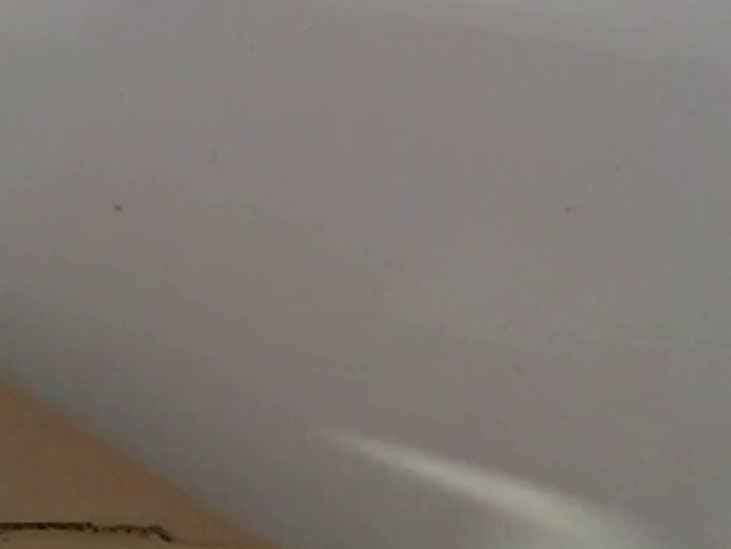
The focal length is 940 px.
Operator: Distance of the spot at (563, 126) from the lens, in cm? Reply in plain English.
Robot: The spot at (563, 126) appears at a camera distance of 20.0 centimeters.
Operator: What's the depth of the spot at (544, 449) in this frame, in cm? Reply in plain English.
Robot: The estimated depth of the spot at (544, 449) from the camera is 18.7 centimeters.
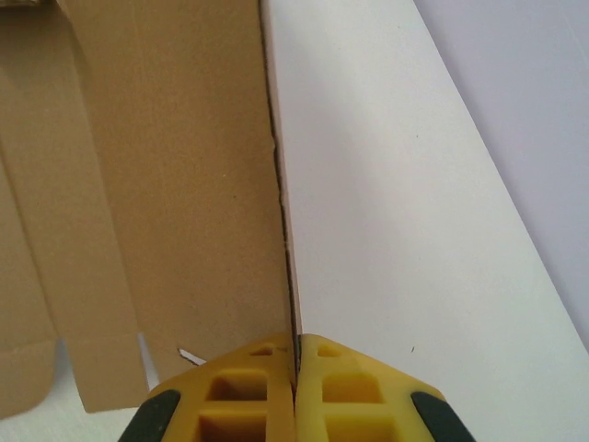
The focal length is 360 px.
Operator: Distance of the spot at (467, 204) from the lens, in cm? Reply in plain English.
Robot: The spot at (467, 204) appears at a camera distance of 38.8 centimeters.
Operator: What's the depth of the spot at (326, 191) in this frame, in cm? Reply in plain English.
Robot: The estimated depth of the spot at (326, 191) from the camera is 30.2 centimeters.
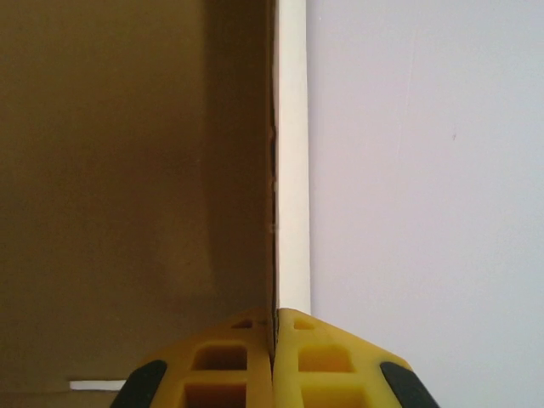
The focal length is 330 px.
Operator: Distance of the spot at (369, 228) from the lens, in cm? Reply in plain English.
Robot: The spot at (369, 228) appears at a camera distance of 47.0 centimeters.
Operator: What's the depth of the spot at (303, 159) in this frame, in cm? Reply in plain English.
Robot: The estimated depth of the spot at (303, 159) from the camera is 43.9 centimeters.
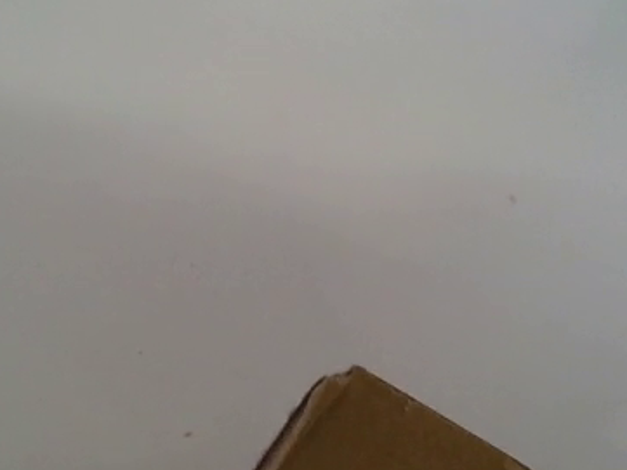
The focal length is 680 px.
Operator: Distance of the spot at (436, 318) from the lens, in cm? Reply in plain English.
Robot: The spot at (436, 318) appears at a camera distance of 29.8 centimeters.
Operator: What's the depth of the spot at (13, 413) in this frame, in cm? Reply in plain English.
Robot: The estimated depth of the spot at (13, 413) from the camera is 18.2 centimeters.
